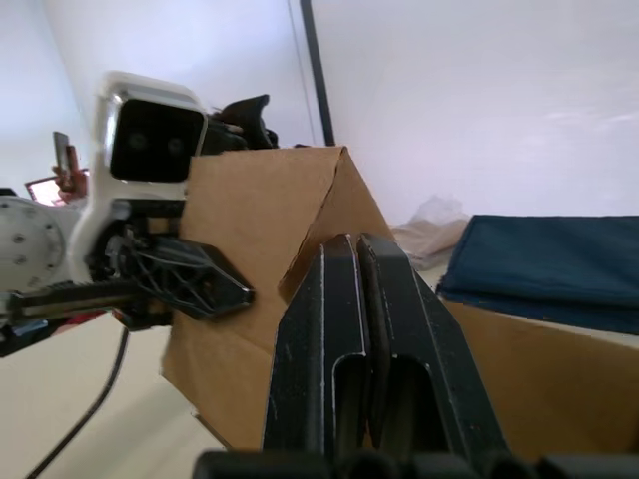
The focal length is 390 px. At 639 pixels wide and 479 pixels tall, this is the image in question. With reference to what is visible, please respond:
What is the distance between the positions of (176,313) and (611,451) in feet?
0.494

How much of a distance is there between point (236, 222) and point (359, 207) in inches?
1.78

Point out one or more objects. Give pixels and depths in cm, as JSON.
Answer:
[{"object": "box", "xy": [255, 250], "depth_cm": 12.2}]

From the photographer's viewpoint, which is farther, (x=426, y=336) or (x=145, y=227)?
(x=145, y=227)

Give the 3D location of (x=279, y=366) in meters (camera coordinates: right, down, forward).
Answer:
(-0.007, 0.021, 0.062)

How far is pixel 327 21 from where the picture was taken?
94.5cm

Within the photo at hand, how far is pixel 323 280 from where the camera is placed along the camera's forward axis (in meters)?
0.072

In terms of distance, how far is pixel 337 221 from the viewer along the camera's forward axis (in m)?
0.106

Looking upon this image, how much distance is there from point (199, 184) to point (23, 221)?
0.135m

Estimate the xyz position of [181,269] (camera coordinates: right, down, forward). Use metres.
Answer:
(-0.051, 0.012, 0.140)

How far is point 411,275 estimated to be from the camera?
0.075 m

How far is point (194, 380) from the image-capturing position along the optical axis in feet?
0.502

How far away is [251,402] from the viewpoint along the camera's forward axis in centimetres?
12.5

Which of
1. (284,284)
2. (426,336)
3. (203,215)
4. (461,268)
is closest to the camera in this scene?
(426,336)

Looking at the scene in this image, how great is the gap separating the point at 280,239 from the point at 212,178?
0.172 ft

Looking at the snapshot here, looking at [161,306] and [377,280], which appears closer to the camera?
[377,280]

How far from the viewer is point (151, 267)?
15.8 centimetres

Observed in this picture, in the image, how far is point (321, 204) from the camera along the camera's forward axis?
0.101m
